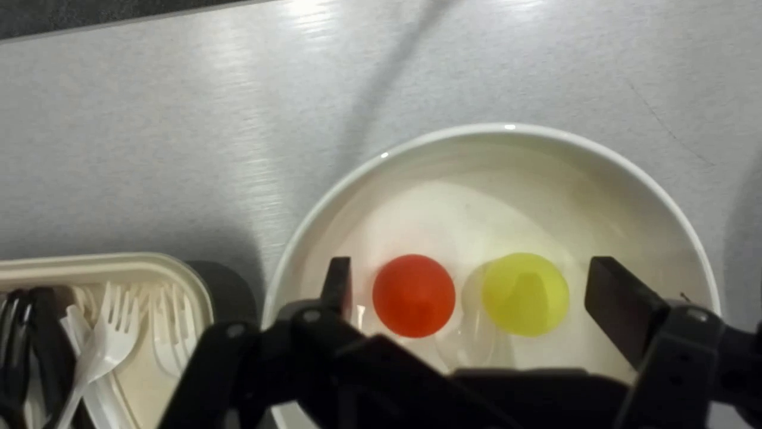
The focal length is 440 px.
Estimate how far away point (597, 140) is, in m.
0.23
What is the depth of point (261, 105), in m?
0.23
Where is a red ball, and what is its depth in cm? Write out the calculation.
Pixel: (414, 288)
Opposite edges: (372, 296), (455, 296)
Size in pixels = 455 - 372 = 83 px
Physical size ~ 3.9 cm
Depth = focal length * physical size / size in pixels = 440 * 3.9 / 83 = 20.7 cm
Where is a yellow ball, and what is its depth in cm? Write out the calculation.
Pixel: (525, 289)
Opposite edges: (482, 287), (568, 301)
Size in pixels = sqrt((568 - 482)**2 + (301 - 287)**2) = 87 px
Physical size ~ 3.9 cm
Depth = focal length * physical size / size in pixels = 440 * 3.9 / 87 = 19.7 cm
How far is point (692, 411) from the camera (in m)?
0.07
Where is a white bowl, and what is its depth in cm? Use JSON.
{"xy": [485, 191], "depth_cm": 21.2}
